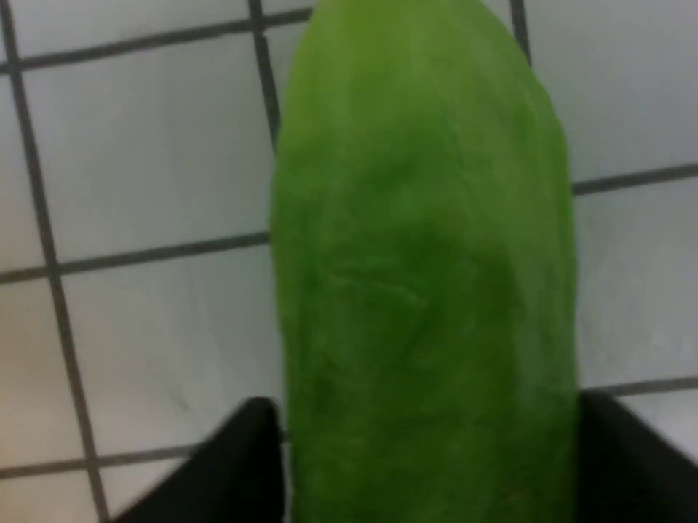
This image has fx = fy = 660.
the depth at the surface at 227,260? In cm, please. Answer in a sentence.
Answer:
The camera sees the surface at 227,260 at a depth of 12.2 cm.
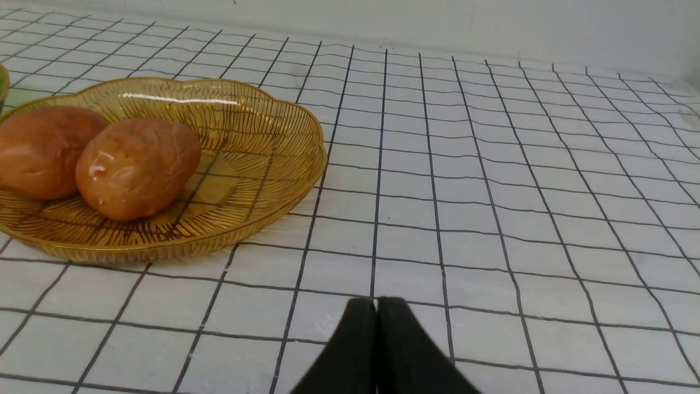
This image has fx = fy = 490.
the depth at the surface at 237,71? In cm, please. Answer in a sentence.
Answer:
The camera sees the surface at 237,71 at a depth of 59.6 cm.
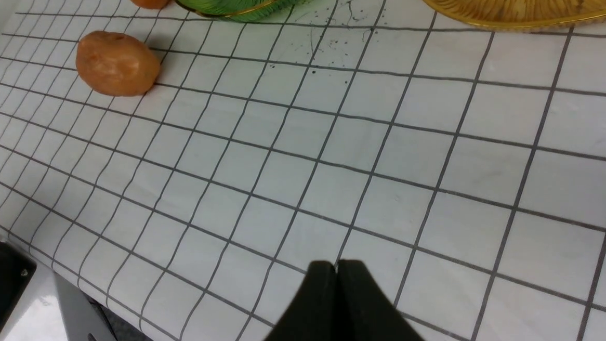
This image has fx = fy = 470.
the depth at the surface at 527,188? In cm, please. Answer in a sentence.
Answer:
The camera sees the surface at 527,188 at a depth of 27.2 cm.
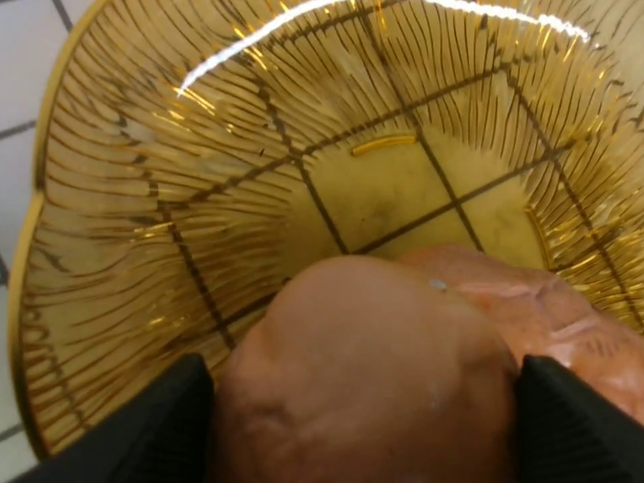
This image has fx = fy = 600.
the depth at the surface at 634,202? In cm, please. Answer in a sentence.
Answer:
The camera sees the surface at 634,202 at a depth of 24.4 cm.
